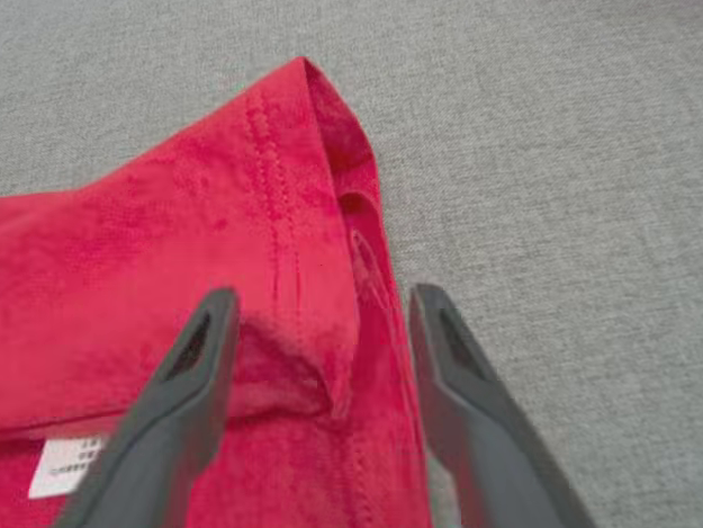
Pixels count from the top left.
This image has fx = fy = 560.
Query: Which one is closer up, the point at x=495, y=449 or the point at x=74, y=324?
Result: the point at x=495, y=449
Query: How much more remote from the camera is the point at x=53, y=62 than the point at x=646, y=190, in mm?
Result: 84 mm
Query: What is the distance between the camera and the point at x=101, y=238, in mm?
Result: 143 mm
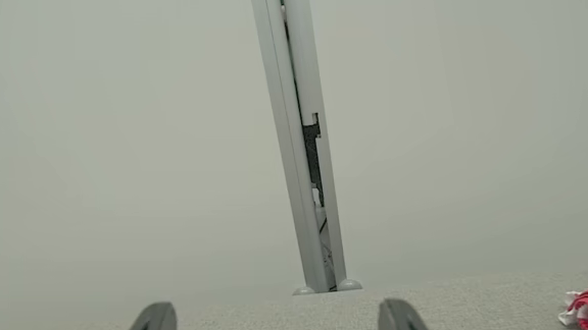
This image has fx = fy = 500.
Query: Which one is closer up, the point at x=443, y=310 or the point at x=281, y=22?
Result: the point at x=443, y=310
Query: What is the distance between the camera and the point at x=144, y=94, in mm?
Result: 713 mm
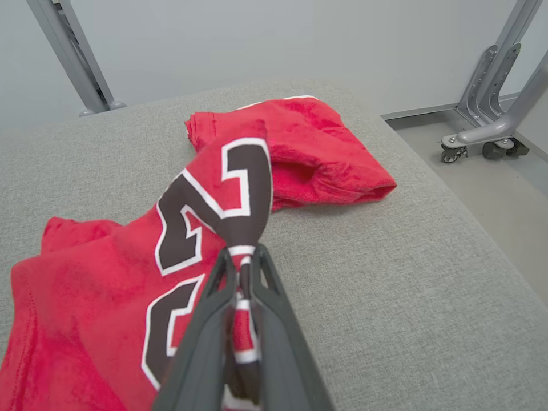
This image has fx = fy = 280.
Query: Which one is closer up, the point at x=9, y=69 or the point at x=180, y=320?
Result: the point at x=180, y=320
Query: What is the distance between the camera and the point at x=79, y=393, in mm?
Result: 132 mm
